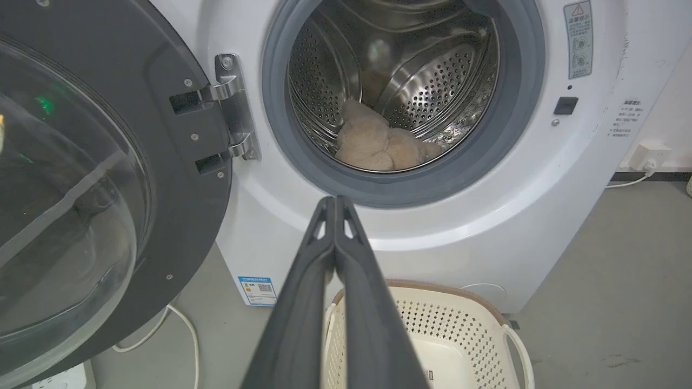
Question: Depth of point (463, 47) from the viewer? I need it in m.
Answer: From where the picture was taken, point (463, 47) is about 0.618 m away.

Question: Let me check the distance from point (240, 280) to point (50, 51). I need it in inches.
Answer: The actual distance between point (240, 280) and point (50, 51) is close to 18.3 in.

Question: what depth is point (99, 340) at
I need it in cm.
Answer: Seen from the camera, point (99, 340) lies at a depth of 31.1 cm.

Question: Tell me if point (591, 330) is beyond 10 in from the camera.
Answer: Yes

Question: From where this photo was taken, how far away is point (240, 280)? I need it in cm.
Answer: Point (240, 280) sits 54.6 cm from the camera.

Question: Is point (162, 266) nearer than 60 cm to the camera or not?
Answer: Yes

